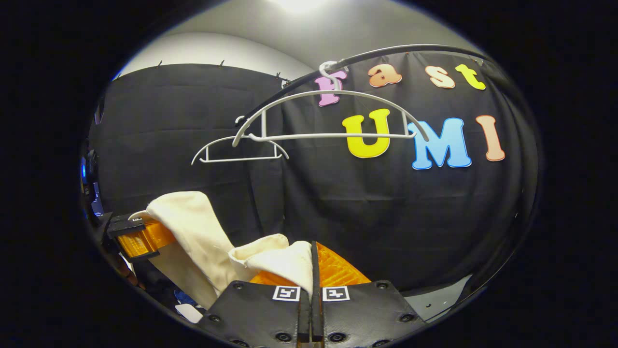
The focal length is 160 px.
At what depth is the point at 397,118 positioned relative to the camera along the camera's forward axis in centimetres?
72.7

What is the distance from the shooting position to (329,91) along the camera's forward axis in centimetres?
23.6

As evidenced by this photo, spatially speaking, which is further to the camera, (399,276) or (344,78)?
(344,78)

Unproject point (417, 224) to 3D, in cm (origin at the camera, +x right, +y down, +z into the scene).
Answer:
(57.2, 27.8, 64.4)

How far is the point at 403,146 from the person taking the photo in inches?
28.01

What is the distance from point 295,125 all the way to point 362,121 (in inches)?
19.62

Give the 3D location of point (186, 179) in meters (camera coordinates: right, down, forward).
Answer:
(-0.652, 0.007, 0.620)

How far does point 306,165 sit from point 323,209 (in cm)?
34.9

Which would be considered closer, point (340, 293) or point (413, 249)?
point (340, 293)

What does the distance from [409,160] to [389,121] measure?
28.5 cm

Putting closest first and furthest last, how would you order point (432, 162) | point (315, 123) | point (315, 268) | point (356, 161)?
point (315, 268) < point (432, 162) < point (356, 161) < point (315, 123)

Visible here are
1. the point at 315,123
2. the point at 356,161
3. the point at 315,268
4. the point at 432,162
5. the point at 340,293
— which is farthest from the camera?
the point at 315,123

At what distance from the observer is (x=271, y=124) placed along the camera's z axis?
110.4 centimetres

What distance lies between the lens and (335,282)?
7.8cm

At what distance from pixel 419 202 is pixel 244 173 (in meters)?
1.017

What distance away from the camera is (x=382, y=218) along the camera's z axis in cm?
76.4

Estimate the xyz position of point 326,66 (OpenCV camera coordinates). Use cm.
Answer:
(3.2, -25.8, 23.9)

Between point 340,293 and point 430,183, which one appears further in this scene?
point 430,183

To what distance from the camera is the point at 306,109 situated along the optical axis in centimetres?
112.3

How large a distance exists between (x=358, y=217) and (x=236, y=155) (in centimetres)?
84.5

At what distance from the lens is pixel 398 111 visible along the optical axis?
0.719 meters

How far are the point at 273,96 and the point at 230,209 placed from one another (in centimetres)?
73.4

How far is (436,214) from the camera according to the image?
1.920 ft
